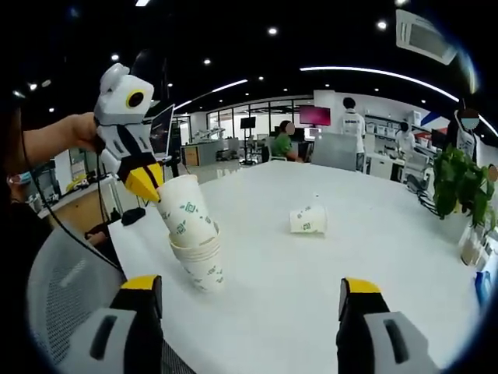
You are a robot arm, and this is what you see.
In 'the red monitor is ___ the camera than the white paper cup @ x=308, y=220', which phrase, closer to or farther from, would make the sentence wrong?

closer to

Is the sign of range_to(the red monitor) minus range_to(the white paper cup) positive or negative?

positive

